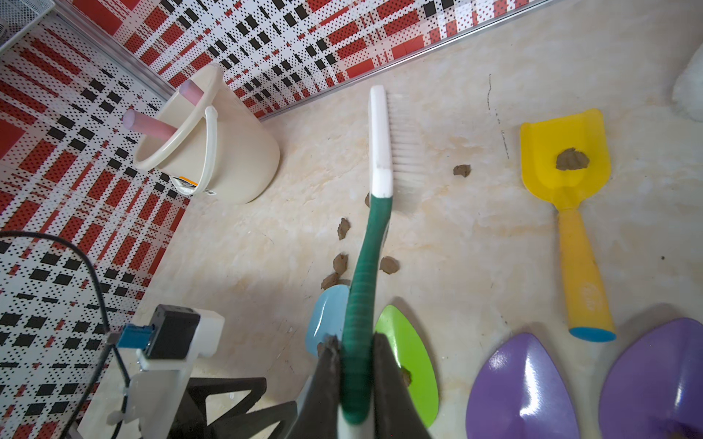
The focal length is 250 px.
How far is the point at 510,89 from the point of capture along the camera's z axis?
12.95 inches

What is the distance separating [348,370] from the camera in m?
0.08

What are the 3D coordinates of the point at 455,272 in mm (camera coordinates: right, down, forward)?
(110, 57, 266)

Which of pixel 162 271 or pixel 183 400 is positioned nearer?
pixel 183 400

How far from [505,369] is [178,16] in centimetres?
78.5

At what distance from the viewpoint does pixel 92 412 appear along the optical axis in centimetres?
48.8

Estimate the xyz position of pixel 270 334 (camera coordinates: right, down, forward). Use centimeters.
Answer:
(-12.1, 16.0, 35.5)

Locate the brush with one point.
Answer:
[380, 143]

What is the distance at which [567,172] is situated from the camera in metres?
0.25

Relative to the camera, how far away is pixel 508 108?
1.046 feet

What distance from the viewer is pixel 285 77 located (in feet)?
2.04

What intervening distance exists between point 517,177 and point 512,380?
0.19 m

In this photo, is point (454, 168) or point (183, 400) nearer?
point (183, 400)

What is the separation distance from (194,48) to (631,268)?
2.711 ft

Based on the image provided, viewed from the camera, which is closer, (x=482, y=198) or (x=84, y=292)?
(x=482, y=198)

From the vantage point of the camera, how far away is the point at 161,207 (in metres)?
0.68

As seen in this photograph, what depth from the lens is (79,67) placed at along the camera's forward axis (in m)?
0.55

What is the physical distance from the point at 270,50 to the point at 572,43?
555 mm
